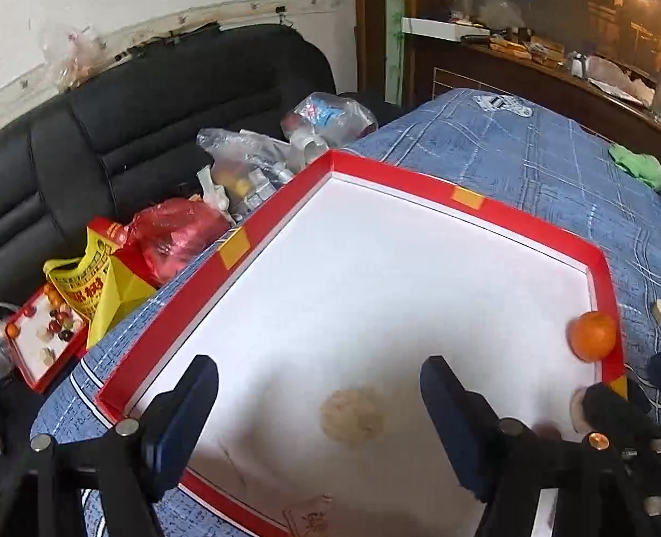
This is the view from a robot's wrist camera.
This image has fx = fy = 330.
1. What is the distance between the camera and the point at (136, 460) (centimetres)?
5.9 cm
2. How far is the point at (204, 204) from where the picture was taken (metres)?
0.673 m
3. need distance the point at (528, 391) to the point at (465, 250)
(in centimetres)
11.2 cm
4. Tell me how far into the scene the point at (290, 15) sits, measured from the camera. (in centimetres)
106.2 cm
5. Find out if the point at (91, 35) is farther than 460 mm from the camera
yes
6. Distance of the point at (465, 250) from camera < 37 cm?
yes
